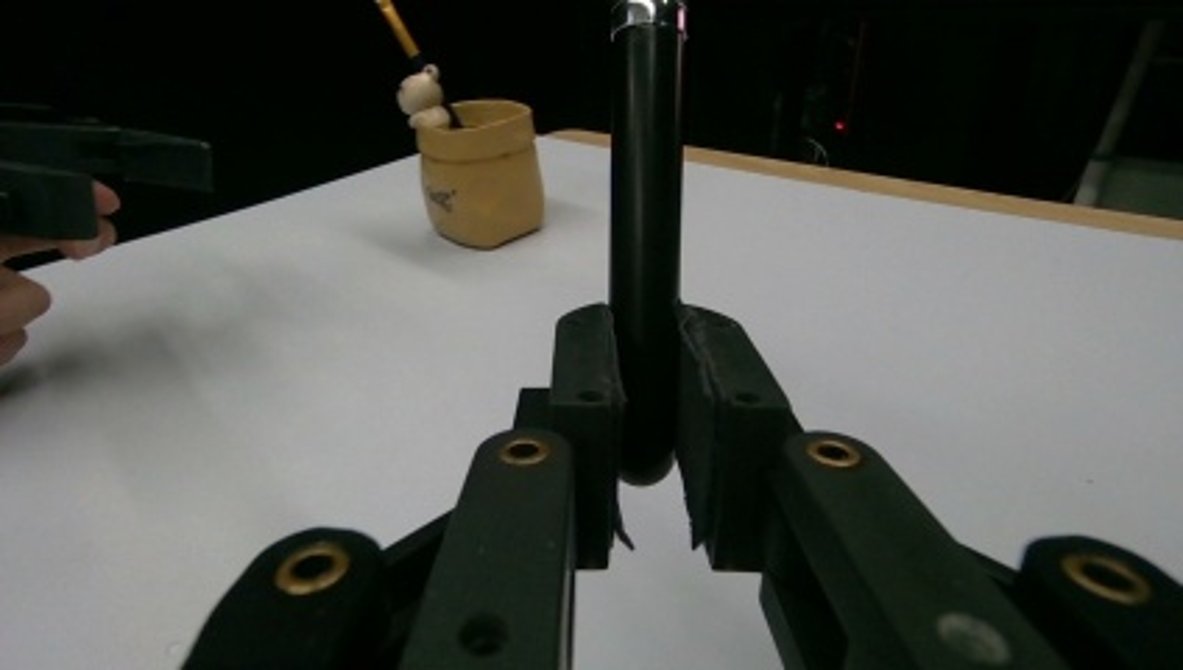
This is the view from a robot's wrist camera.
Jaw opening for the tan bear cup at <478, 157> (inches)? 2.9in
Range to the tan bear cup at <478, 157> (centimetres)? 35.9cm
